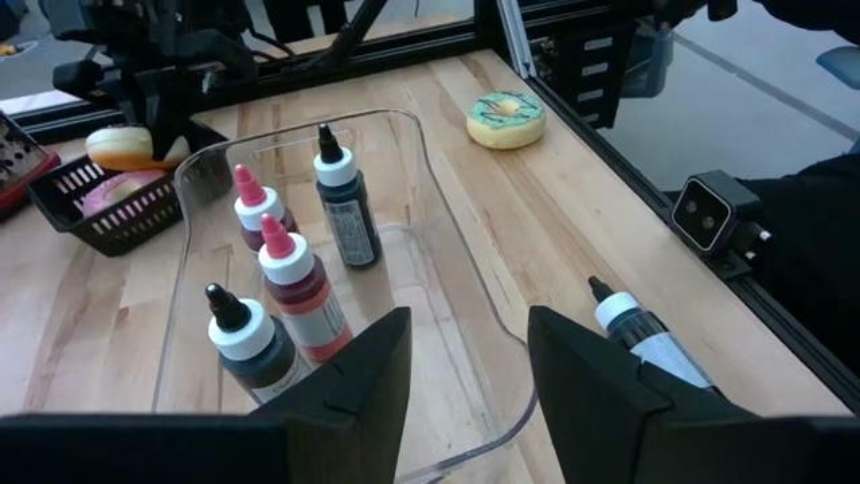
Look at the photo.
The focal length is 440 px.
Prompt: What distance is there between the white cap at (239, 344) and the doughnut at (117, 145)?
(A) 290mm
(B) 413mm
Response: A

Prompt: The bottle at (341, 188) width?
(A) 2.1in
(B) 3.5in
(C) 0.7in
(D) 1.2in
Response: D

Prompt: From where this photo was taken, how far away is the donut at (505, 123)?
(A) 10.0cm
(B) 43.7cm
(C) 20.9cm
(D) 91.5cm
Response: B

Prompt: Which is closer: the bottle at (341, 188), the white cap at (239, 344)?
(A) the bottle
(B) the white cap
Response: B

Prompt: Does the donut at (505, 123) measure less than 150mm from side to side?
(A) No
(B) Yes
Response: B

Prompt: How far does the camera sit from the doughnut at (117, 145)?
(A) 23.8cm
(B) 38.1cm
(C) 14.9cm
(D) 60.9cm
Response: B

